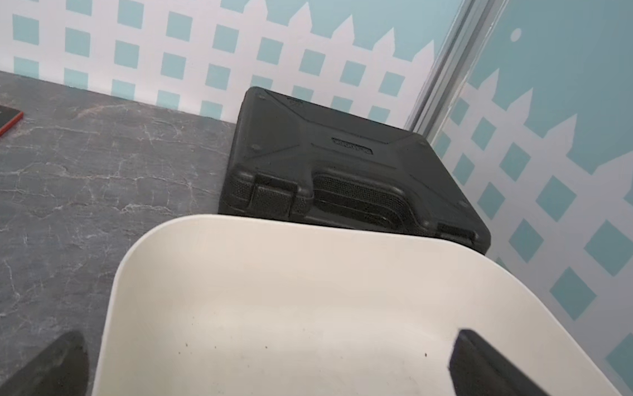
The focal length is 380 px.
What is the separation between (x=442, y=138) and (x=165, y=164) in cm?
38.6

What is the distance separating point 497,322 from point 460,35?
14.25 inches

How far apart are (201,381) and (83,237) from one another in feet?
0.438

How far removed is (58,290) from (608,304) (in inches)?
15.99

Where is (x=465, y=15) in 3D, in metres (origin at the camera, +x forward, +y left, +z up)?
(0.495, -0.193, 0.226)

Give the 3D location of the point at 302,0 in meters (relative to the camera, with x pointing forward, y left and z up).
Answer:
(0.453, 0.019, 0.235)

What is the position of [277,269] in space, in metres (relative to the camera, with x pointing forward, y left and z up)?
(0.245, 0.027, -0.041)

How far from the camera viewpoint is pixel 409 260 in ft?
0.896

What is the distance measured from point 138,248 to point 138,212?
0.465 ft

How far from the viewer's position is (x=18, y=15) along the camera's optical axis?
1.285 ft

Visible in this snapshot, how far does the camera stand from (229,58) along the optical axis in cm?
47.3

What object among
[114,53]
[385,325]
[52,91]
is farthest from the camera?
[114,53]

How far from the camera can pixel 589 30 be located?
0.371m

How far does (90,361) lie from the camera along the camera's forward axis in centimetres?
20.9

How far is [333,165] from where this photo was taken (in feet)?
1.123

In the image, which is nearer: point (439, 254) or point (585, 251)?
point (439, 254)

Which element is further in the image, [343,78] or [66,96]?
[343,78]

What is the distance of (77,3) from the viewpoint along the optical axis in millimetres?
398

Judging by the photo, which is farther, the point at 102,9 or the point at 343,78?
the point at 343,78

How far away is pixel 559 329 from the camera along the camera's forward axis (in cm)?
25.2

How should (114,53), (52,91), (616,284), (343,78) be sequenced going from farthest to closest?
(343,78) > (114,53) > (52,91) > (616,284)

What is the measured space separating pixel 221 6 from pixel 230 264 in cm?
33.8

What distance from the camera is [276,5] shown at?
0.449m
